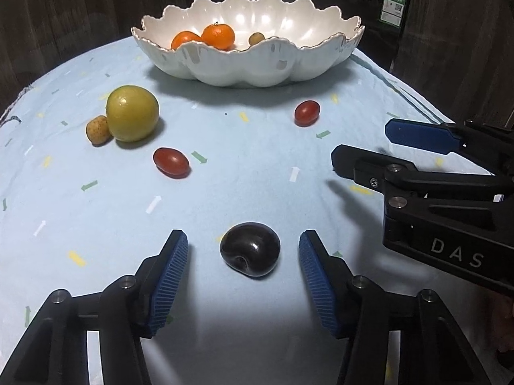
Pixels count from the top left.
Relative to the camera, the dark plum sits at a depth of 108 millimeters.
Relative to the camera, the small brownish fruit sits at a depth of 185 millimeters.
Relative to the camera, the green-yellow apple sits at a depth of 170 millimeters.
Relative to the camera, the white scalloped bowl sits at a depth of 191 millimeters.
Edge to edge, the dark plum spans 29 millimeters.
